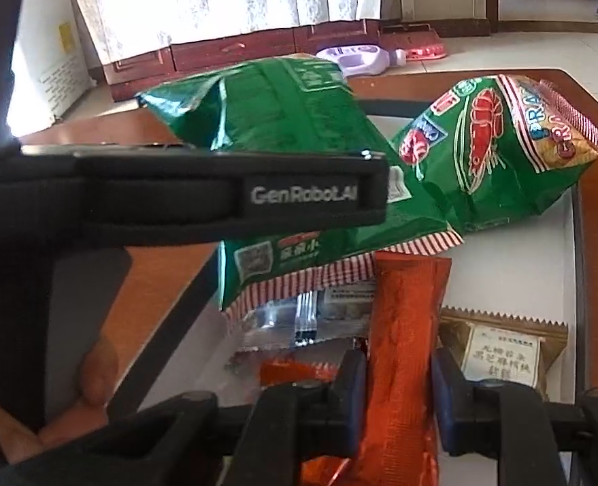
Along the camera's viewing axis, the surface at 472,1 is 2.05 m out.
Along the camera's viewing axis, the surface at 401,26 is 2.09 m out.
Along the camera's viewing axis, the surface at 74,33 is 2.13 m out.
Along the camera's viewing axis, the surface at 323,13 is 1.78 m out.
